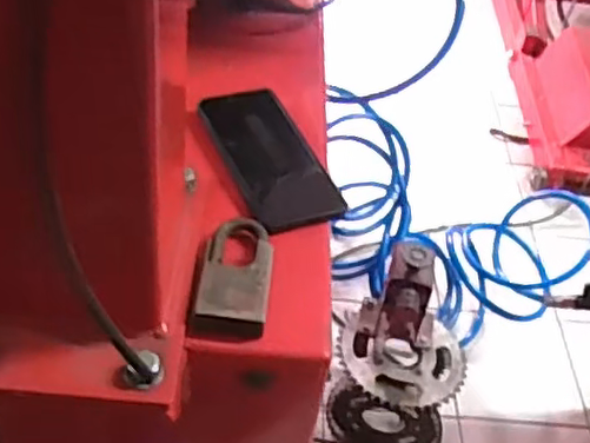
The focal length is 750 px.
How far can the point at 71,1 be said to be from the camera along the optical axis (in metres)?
0.311

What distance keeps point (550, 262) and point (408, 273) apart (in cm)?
56.4

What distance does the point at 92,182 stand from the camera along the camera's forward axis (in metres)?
0.355

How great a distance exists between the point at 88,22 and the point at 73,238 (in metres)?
0.102

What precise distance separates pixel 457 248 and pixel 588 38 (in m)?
0.849

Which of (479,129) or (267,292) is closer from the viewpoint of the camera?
(267,292)

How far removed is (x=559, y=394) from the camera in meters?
1.137

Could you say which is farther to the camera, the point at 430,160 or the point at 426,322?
the point at 430,160

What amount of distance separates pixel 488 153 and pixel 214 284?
1146 mm

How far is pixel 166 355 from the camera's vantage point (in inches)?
19.14

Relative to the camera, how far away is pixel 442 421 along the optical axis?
107.2cm

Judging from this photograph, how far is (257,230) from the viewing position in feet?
1.859

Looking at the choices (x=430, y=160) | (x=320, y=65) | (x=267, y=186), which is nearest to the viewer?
(x=267, y=186)

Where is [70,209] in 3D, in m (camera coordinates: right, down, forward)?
(-0.106, -0.006, 0.351)

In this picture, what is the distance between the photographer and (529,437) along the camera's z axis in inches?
42.42

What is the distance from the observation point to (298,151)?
653 millimetres

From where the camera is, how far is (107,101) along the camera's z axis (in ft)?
1.114

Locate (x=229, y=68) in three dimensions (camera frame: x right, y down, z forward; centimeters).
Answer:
(-6.3, -14.5, 71.4)

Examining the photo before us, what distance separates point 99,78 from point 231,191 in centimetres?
28.9

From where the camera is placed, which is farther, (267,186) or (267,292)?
(267,186)

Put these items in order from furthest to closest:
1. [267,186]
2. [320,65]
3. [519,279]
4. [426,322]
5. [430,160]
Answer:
[430,160], [519,279], [426,322], [320,65], [267,186]

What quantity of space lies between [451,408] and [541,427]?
133 millimetres

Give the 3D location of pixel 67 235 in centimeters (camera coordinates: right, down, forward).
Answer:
(-10.8, 0.6, 35.5)
